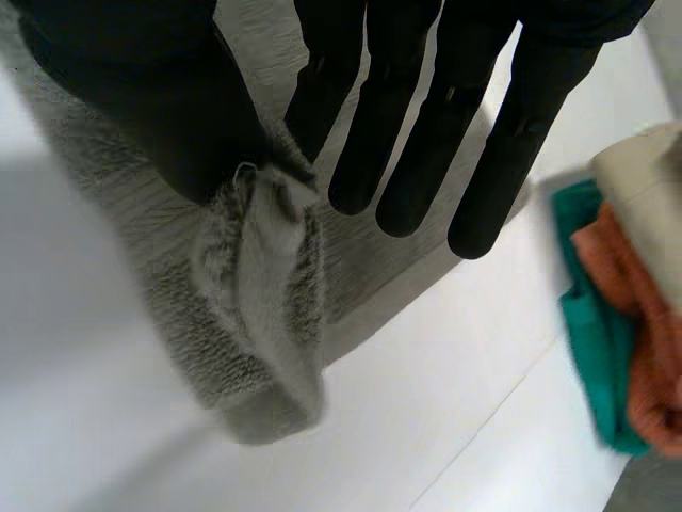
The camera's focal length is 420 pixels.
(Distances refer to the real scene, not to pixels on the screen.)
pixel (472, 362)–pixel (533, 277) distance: 92 millimeters
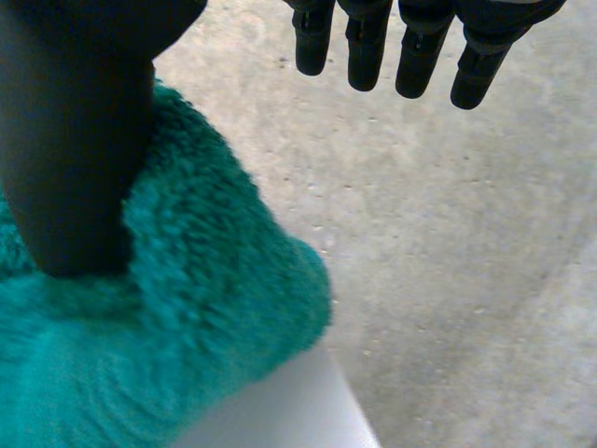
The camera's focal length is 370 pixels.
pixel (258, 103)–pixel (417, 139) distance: 231 millimeters
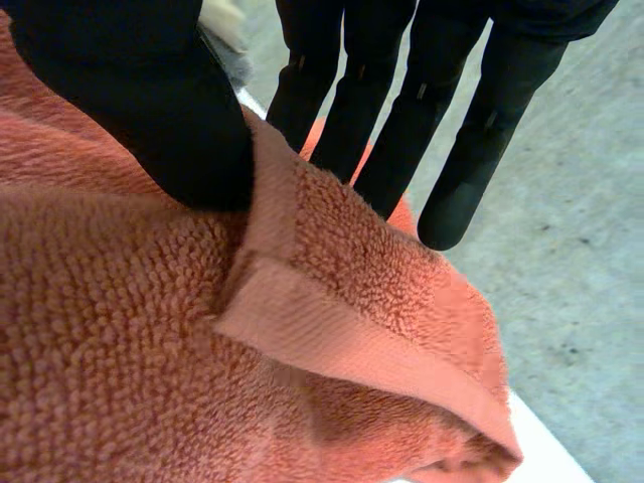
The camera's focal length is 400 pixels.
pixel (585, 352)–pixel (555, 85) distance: 298 millimeters
